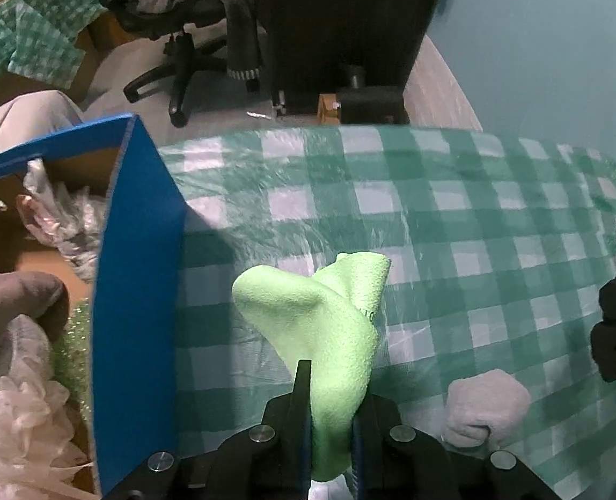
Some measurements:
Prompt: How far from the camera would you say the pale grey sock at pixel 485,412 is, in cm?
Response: 16.2 cm.

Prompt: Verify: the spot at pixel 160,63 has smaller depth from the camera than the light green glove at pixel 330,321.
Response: No.

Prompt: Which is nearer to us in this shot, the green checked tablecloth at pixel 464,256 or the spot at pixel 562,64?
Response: The green checked tablecloth at pixel 464,256.

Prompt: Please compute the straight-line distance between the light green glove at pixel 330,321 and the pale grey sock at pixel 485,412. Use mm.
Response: 143 mm.

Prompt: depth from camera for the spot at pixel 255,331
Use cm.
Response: 22.3 cm.

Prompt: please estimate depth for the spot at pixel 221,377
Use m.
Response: 0.211 m.

